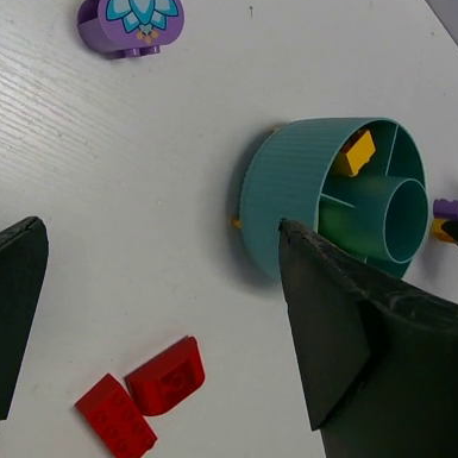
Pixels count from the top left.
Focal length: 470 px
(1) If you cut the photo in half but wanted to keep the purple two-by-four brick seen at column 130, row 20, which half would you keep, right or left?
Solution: left
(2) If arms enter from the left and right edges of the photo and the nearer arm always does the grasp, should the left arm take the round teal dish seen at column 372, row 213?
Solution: no
